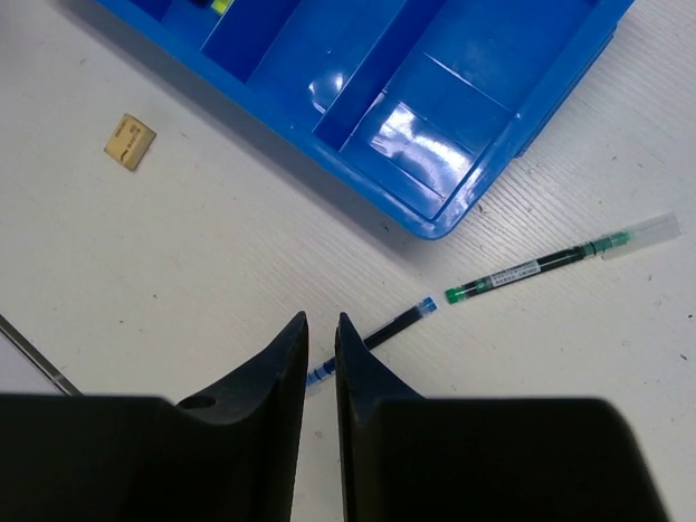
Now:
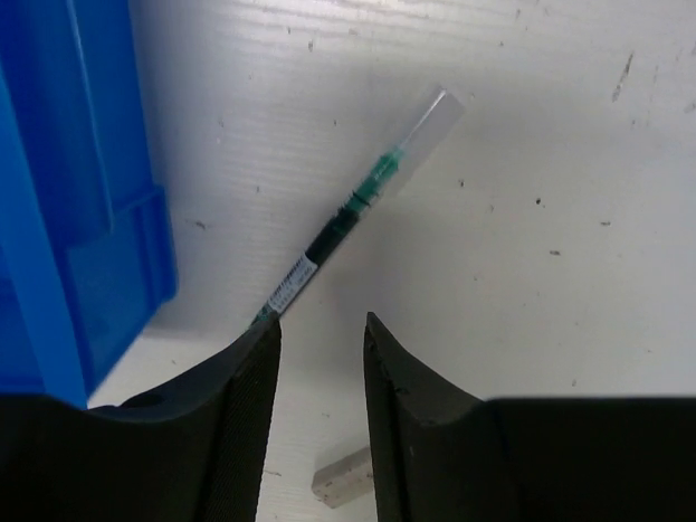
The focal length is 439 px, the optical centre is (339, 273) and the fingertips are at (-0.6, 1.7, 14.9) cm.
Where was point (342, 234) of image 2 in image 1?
[568, 261]
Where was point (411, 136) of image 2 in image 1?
[643, 232]
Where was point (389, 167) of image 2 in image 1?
[622, 240]
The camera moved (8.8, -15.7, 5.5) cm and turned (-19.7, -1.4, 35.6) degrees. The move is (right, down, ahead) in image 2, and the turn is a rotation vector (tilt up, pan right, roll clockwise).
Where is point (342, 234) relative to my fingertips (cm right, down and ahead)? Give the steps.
Same point in image 1: (568, 261)
Lens distortion: small
With the camera's turn undone = (568, 261) rotated by (19.7, 1.4, -35.6) degrees = (505, -50)
Shift in y = -50 - 234 = -284 px
Pixels from centre = -50 - 273 = -323 px
Depth = (focal length * move down - pixels from centre * move ahead) / shift = (439 * (-15.7) - (-323) * 5.5) / (-284) = (-6892.3 - (-1776.5)) / (-284) = -5115.8 / (-284) = 18.0 cm
Right of the camera = (x - centre x) * depth / focal length = (342 - 339) * 18.0 / 439 = 0.1 cm
Down from the camera = (y - centre y) * depth / focal length = (234 - 273) * 18.0 / 439 = -1.6 cm
From the fingertips = (right, down, depth) - fingertips = (0.1, -1.6, 18.0) - (-0.6, 1.7, 14.9) = (0.7, -3.3, 3.1) cm
Would the fingertips close on that exact spot? no
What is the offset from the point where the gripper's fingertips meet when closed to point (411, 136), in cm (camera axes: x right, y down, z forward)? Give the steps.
Same point in image 1: (643, 232)
Lens distortion: small
With the camera's turn undone = (643, 232) rotated by (19.7, 1.4, -35.6) degrees = (567, -144)
Shift in y = -144 - 136 = -280 px
Pixels from centre = -144 - 273 = -417 px
Depth = (focal length * move down - pixels from centre * move ahead) / shift = (439 * (-15.7) - (-417) * 5.5) / (-280) = (-6892.3 - (-2293.5)) / (-280) = -4598.8 / (-280) = 16.4 cm
Right of the camera = (x - centre x) * depth / focal length = (411 - 339) * 16.4 / 439 = 2.7 cm
Down from the camera = (y - centre y) * depth / focal length = (136 - 273) * 16.4 / 439 = -5.1 cm
From the fingertips = (right, down, depth) - fingertips = (2.7, -5.1, 16.4) - (-0.6, 1.7, 14.9) = (3.3, -6.8, 1.5) cm
Would the fingertips close on that exact spot? no
